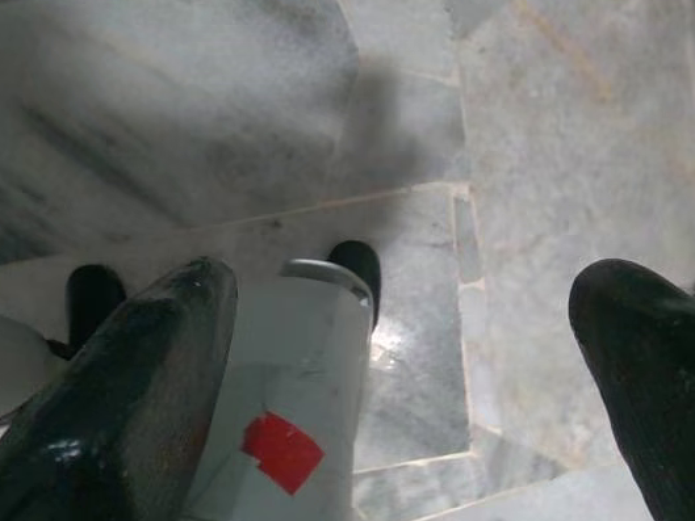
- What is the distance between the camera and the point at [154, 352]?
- 6.7 cm
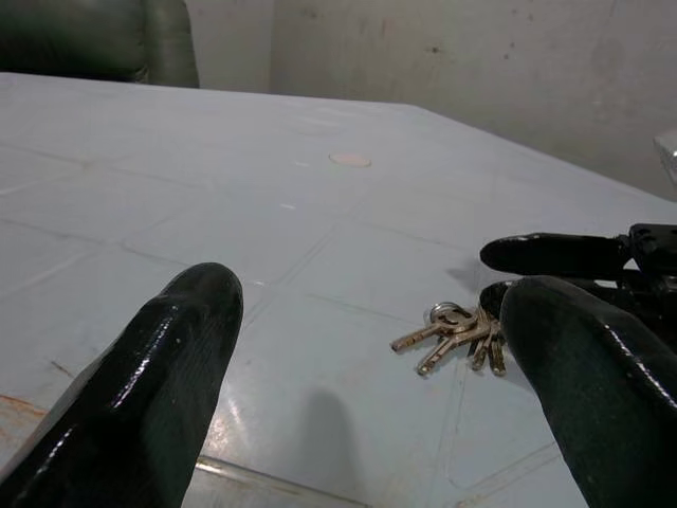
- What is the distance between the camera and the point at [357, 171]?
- 47.1 cm
